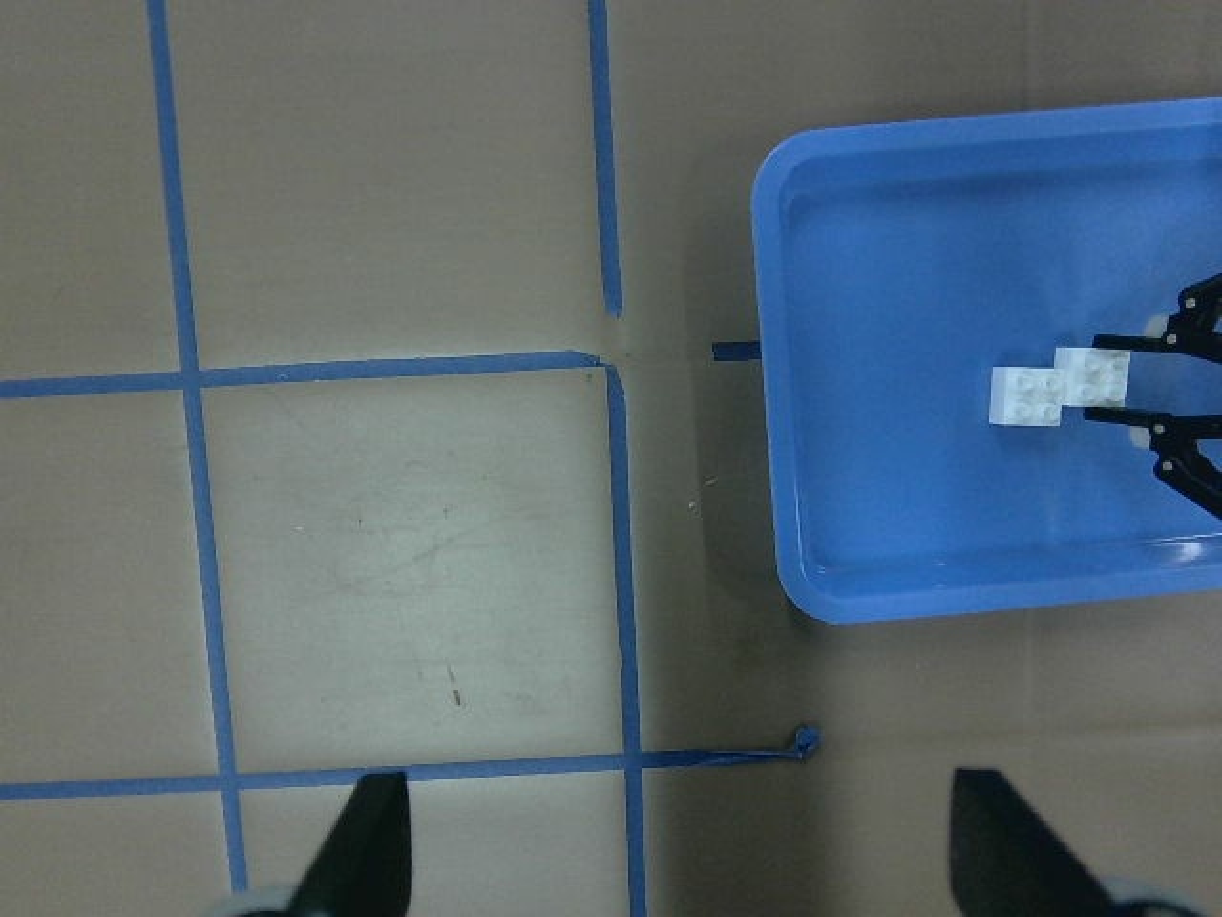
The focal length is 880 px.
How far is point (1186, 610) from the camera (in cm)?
52.5
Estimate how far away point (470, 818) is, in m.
0.531
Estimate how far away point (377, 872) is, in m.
0.125
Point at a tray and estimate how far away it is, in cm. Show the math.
Location: (930, 253)
Endpoints: (983, 117), (1018, 606)
Span in pixels = √((1018 − 983)² + (606 − 117)²) = 490 px
True span ≈ 26.7 cm
Distance = focal length × true span / span in pixels = 880 × 26.7 / 490 = 48.0 cm
